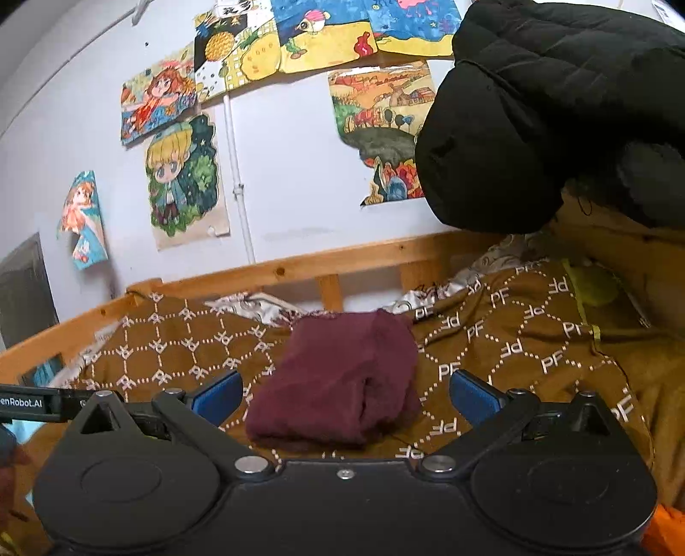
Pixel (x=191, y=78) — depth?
67.5 cm

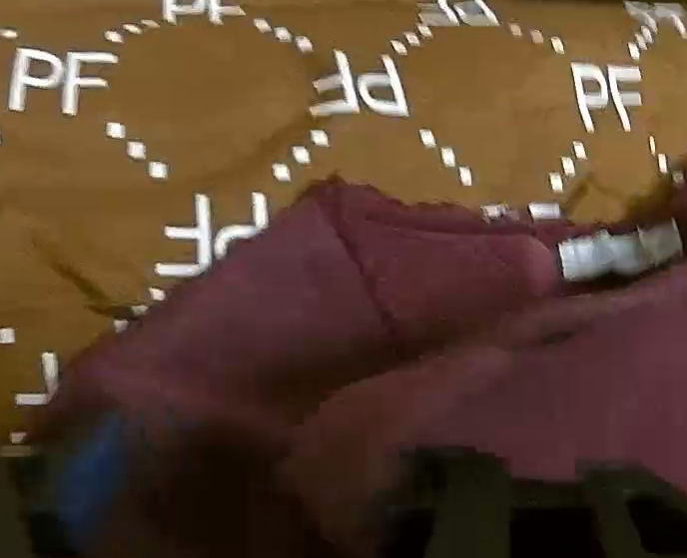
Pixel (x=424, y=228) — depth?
22.6 cm

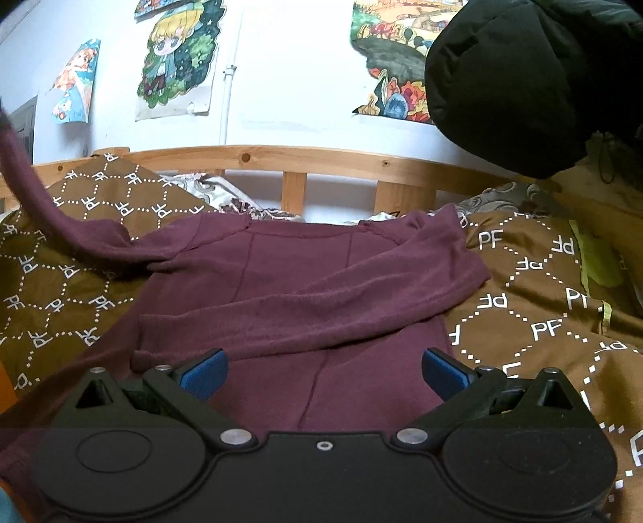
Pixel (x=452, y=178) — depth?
52.7 cm

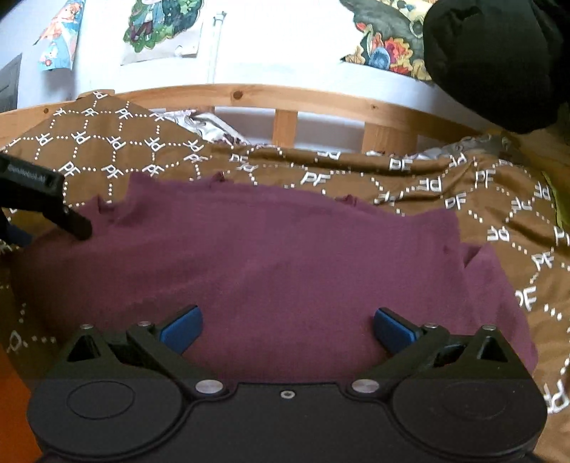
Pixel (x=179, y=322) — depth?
11.0 cm

